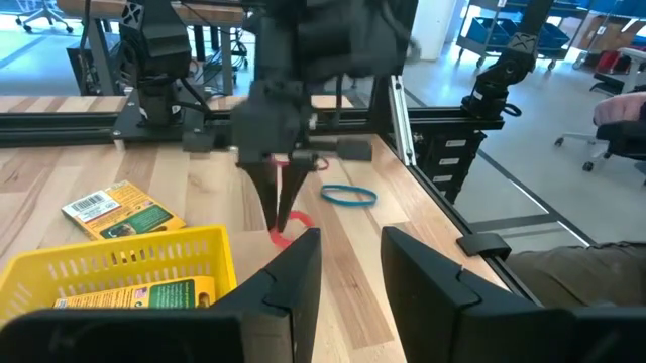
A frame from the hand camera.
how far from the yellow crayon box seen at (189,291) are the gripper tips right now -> 208 mm.
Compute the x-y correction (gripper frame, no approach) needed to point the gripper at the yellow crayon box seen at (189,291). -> Left by 121 mm / down by 117 mm.
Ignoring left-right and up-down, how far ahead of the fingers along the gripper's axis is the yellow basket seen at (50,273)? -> 114 mm.
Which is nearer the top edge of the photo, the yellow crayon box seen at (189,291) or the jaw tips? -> The jaw tips.
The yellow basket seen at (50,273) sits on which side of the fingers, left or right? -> Left.
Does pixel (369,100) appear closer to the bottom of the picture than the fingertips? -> No.
